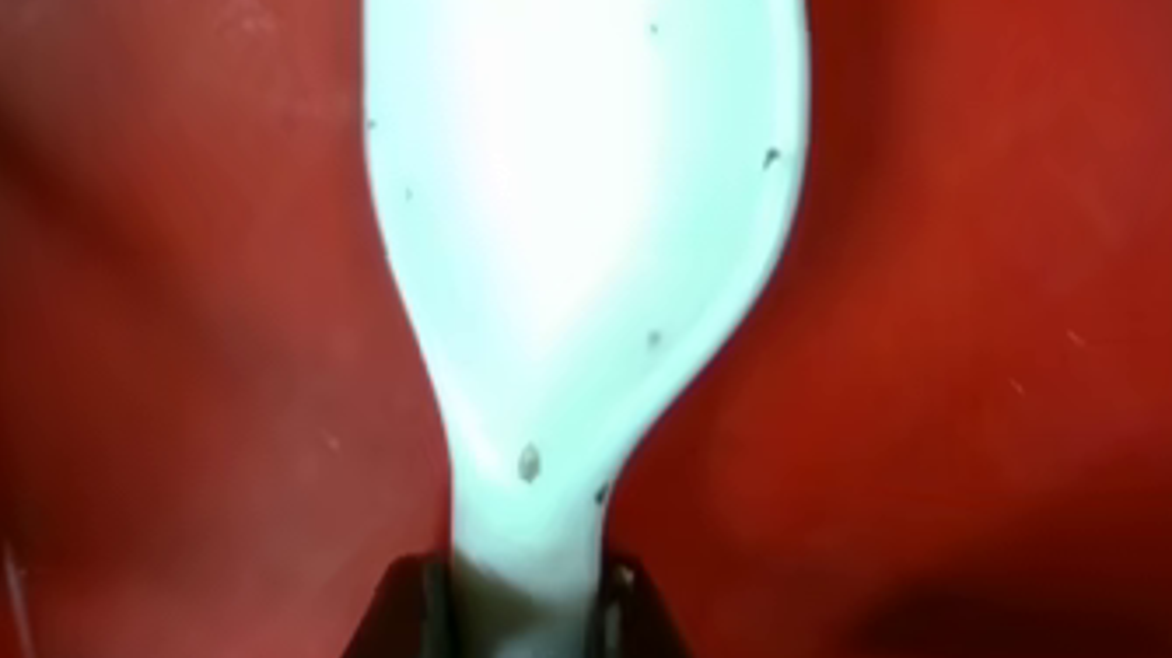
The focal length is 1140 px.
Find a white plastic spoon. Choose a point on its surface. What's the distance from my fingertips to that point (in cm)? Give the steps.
Where the fingertips would meet: at (521, 619), depth: about 9.5 cm
White plastic spoon: at (586, 40), depth: about 8.2 cm
Forward = object depth - fingertip depth = 8.2 - 9.5 = -1.3 cm
Right of the fingertips: about 0.5 cm
Down from the fingertips: about -4.7 cm
Distance = sqrt(forward^2 + right^2 + down^2) = sqrt((-1.3)^2 + 0.5^2 + (-4.7)^2) = 4.9 cm
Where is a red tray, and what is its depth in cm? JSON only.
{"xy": [1163, 110], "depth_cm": 8.0}
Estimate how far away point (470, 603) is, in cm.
8.9
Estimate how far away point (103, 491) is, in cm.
10.4
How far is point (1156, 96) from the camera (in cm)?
8.0
